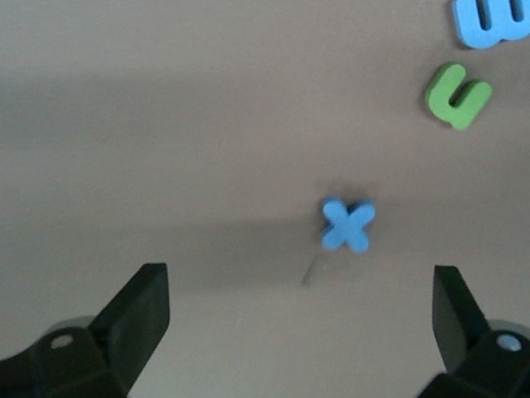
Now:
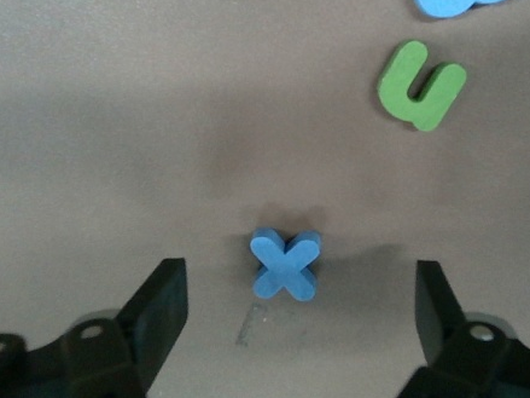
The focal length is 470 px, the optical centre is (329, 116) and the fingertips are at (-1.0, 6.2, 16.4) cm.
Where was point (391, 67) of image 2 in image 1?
[439, 82]
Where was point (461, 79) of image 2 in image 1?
[488, 92]
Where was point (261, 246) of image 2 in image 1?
[330, 210]
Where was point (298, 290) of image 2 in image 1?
[356, 244]
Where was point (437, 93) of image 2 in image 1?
[470, 102]
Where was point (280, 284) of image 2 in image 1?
[342, 240]
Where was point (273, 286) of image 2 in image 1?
[337, 240]
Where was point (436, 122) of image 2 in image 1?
[467, 123]
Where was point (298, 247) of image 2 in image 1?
[358, 212]
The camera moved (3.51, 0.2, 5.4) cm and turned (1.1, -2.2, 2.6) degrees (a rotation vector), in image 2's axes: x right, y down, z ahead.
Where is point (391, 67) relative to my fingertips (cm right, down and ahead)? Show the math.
Match in image 1: (439, 82)
Lens distortion: small
With the camera's turn undone = (439, 82) rotated by (-1.1, 2.2, -2.6) degrees = (457, 85)
Parallax in x = 457 - 391 = 66 px
Pixels from centre = 457 - 329 = 128 px
Depth = (focal length × move right - pixels from centre × move ahead) / parallax = (470 × 3.51 - 128 × 5.4) / 66 = (1649.7 - 691.2) / 66 = 958.5 / 66 = 14.5 cm
Right of the camera = (x - centre x) × depth / focal length = (391 - 329) × 14.5 / 470 = 1.9 cm
Down from the camera = (y - centre y) × depth / focal length = (67 - 116) × 14.5 / 470 = -1.5 cm
From the fingertips = (right, down, depth) - fingertips = (1.9, -1.5, 14.5) - (-1.0, 6.2, 16.4) = (2.9, -7.7, -1.9) cm
Between the fingers? no
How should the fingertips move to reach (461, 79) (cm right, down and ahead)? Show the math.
Match in image 1: (488, 92)
Lens distortion: small
With the camera's turn undone = (488, 92) rotated by (-1.1, 2.2, -2.6) degrees = (507, 93)
Parallax in x = 507 - 461 = 46 px
Pixels from centre = 507 - 329 = 178 px
Depth = (focal length × move right - pixels from centre × move ahead) / parallax = (470 × 3.51 - 178 × 5.4) / 46 = (1649.7 - 961.2) / 46 = 688.5 / 46 = 15.0 cm
Right of the camera = (x - centre x) × depth / focal length = (461 - 329) × 15.0 / 470 = 4.2 cm
Down from the camera = (y - centre y) × depth / focal length = (79 - 116) × 15.0 / 470 = -1.2 cm
From the fingertips = (right, down, depth) - fingertips = (4.2, -1.2, 15.0) - (-1.0, 6.2, 16.4) = (5.2, -7.4, -1.4) cm
Between the fingers? no
